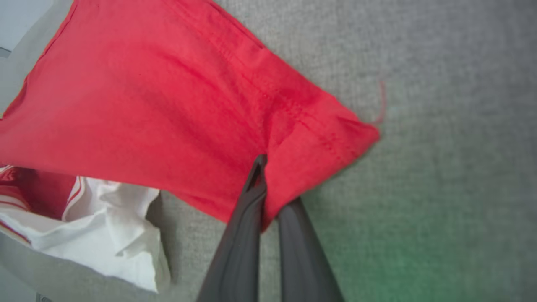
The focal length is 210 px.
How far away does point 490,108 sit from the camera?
6.4cm
